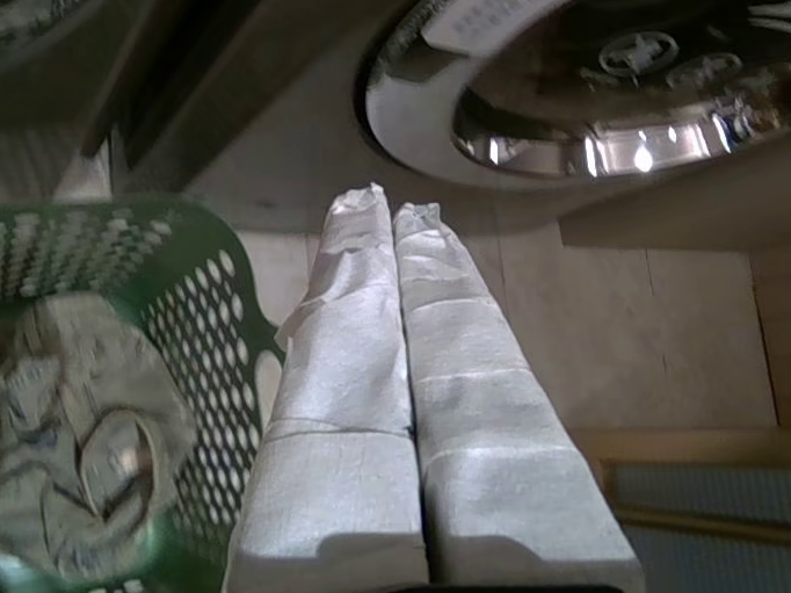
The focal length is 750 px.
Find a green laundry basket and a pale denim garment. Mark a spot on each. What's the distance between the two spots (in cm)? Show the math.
Green laundry basket: pixel (147, 251), depth ≈ 73.8 cm
Pale denim garment: pixel (74, 416), depth ≈ 78.5 cm
Difference across the image ≈ 19.4 cm
Depth difference = 78.5 - 73.8 = 4.7 cm
Total distance = √(difference across the image² + depth difference²) = √(19.4² + 4.7²) = 20.0 cm
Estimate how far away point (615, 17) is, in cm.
53.2
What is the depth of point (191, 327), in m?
0.742
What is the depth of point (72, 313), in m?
0.809
